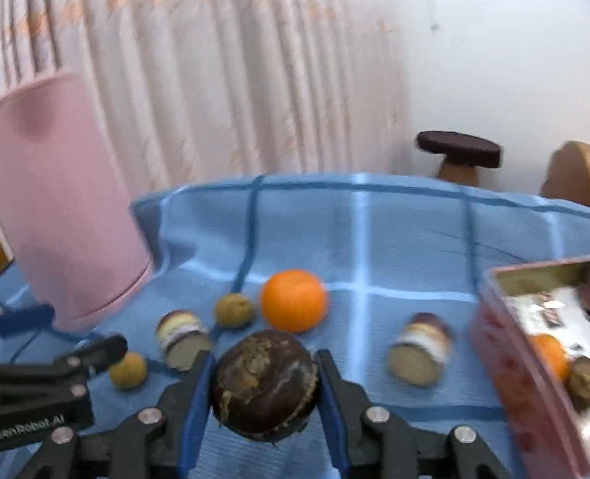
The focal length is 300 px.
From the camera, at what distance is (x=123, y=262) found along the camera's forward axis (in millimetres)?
243

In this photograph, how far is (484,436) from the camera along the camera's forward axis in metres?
0.11

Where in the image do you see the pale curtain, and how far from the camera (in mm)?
(197, 70), 969 mm

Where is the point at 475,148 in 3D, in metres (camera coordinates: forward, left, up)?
(1.585, -1.131, 0.605)

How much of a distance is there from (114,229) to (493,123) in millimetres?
2517

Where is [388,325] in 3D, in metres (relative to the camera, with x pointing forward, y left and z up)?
(0.194, -0.065, -0.057)

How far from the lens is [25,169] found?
157 millimetres

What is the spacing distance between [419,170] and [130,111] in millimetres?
2251

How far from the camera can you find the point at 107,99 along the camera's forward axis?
2.494 feet

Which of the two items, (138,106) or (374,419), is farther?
(138,106)

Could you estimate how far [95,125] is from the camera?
0.22m

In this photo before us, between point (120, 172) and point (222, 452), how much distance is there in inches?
38.28

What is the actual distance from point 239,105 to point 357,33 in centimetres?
113.0

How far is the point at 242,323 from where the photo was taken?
205 millimetres

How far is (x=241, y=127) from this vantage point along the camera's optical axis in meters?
1.19

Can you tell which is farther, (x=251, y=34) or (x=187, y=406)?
(x=251, y=34)

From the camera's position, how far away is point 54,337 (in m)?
0.20

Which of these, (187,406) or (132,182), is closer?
(187,406)
